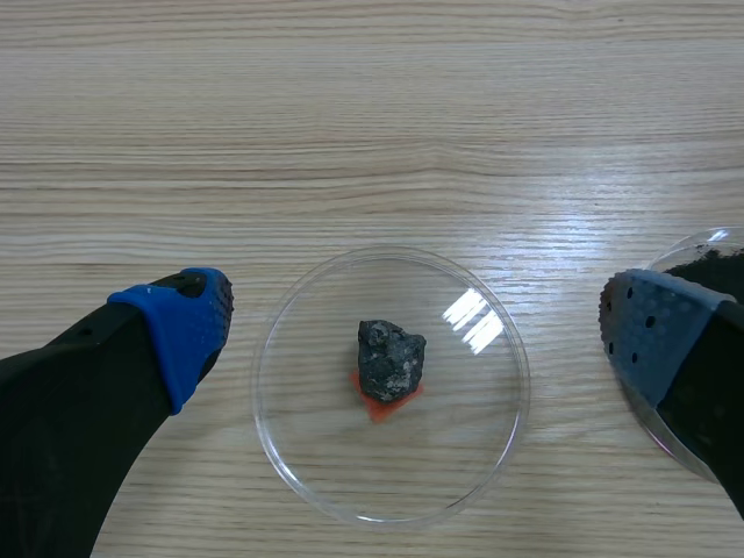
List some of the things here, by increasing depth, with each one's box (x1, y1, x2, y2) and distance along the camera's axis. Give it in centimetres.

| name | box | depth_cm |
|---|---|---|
| dark gray rock | [358, 320, 427, 403] | 14.7 |
| clear petri dish | [252, 246, 529, 529] | 15.6 |
| orange paper piece | [349, 370, 423, 423] | 16.1 |
| black powder | [666, 249, 744, 302] | 17.3 |
| clear petri dish | [621, 227, 744, 484] | 17.8 |

